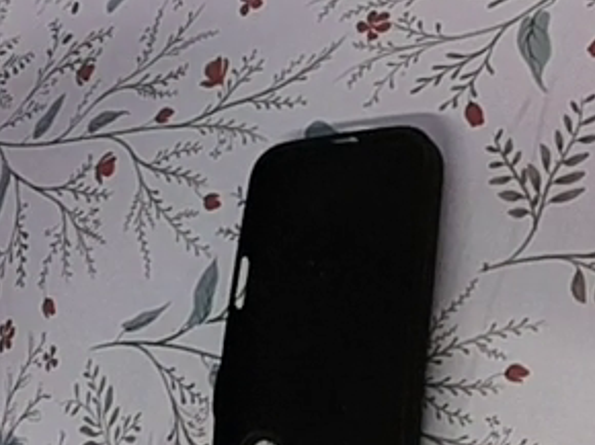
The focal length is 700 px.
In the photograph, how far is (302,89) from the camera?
281 mm

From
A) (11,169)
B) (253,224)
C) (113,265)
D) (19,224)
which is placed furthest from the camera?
(11,169)

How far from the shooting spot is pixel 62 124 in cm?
37.5

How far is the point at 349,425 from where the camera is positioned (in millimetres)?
217

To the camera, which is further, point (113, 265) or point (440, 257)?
point (113, 265)

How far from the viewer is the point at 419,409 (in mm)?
208

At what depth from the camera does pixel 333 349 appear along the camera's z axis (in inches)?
9.00

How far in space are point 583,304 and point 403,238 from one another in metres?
0.063

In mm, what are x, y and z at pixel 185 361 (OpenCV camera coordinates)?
(-45, 55, 272)

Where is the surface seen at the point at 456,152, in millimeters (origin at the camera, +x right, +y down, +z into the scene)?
(54, -24, 233)

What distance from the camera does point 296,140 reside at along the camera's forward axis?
0.264 meters

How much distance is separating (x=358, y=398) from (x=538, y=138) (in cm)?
10.3

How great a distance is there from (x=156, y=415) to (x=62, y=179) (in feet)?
0.487

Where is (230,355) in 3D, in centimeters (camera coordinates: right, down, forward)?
(-2.5, 4.8, 25.1)

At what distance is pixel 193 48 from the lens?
0.329 metres

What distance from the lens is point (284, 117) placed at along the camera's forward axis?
0.926ft

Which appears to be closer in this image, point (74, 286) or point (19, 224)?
point (74, 286)

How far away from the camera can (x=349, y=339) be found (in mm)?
227

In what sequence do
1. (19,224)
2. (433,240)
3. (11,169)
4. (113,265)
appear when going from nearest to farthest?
(433,240) < (113,265) < (19,224) < (11,169)

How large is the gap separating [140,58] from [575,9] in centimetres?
21.9

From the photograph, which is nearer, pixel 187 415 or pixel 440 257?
pixel 440 257

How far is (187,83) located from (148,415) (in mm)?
152

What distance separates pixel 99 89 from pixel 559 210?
255 millimetres
